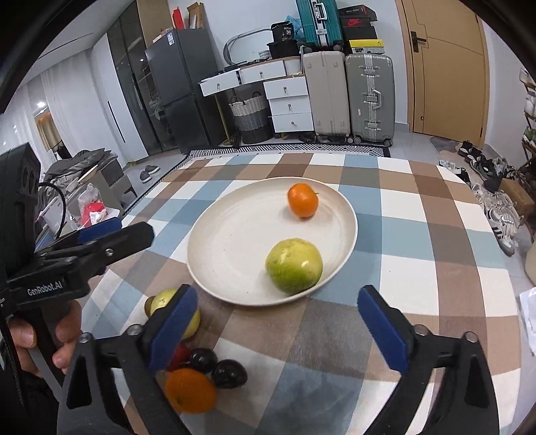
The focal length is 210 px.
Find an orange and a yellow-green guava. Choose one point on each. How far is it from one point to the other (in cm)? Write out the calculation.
Orange: pixel (302, 200), depth ≈ 26.1 cm
Yellow-green guava: pixel (294, 265), depth ≈ 17.7 cm
Gap in the image plane ≈ 7.2 cm
Depth gap = 26.1 − 17.7 = 8.4 cm
Straight-line distance = √(gap in the image plane² + depth gap²) = √(7.2² + 8.4²) = 11.1 cm
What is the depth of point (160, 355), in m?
0.06
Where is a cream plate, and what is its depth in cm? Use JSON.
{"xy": [214, 234], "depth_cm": 28.2}
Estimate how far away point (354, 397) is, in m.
0.12
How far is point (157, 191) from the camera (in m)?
0.48
